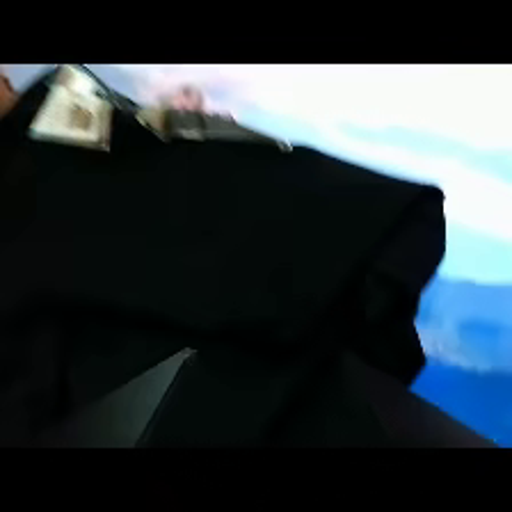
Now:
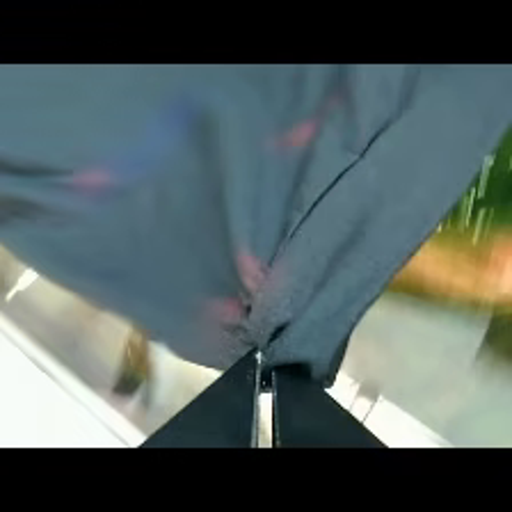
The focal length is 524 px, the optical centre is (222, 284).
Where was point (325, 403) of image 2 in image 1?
on the gripper
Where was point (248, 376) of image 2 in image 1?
on the gripper
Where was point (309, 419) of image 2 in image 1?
on the gripper
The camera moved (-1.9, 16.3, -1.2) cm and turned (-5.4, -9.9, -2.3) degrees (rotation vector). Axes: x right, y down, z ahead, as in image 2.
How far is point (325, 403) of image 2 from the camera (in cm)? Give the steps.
Match in image 1: it moves with the camera, so can't triangulate
Depth ≈ 12.3 cm
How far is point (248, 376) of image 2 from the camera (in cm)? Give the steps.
Match in image 1: it moves with the camera, so can't triangulate
Depth ≈ 14.1 cm
